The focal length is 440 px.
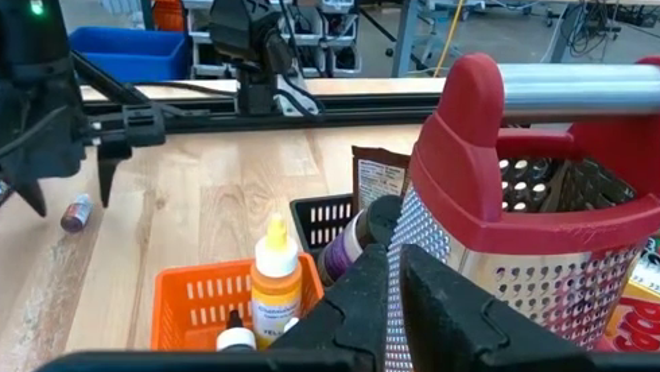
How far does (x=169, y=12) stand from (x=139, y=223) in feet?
7.34

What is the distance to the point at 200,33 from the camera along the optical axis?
6.788 feet

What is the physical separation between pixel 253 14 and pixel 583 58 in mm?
3611

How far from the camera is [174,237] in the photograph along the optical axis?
42.7 cm

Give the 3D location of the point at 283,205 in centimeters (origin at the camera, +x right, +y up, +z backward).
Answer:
(-5.0, -2.2, -48.2)

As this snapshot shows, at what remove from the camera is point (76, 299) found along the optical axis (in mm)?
358

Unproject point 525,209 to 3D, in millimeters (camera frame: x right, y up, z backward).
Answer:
(125, -15, -273)

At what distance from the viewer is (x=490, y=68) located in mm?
166

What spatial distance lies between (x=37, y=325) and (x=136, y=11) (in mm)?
2387

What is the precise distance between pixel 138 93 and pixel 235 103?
0.410 feet

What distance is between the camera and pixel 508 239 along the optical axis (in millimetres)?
174

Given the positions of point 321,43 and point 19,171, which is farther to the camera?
point 321,43

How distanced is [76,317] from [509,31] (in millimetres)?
4575

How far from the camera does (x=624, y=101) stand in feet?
0.60

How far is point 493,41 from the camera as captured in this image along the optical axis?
3.84 m

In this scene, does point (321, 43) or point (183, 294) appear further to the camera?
point (321, 43)

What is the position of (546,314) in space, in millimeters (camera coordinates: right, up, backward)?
(103, -62, -203)

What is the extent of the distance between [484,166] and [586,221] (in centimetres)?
5.0

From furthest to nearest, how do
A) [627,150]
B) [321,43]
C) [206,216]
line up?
[321,43]
[206,216]
[627,150]

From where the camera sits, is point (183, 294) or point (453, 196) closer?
point (453, 196)

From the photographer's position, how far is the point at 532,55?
3.60m

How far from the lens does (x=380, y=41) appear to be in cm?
353.6

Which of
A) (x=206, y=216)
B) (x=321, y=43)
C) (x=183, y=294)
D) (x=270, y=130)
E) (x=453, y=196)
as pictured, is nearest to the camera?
(x=453, y=196)
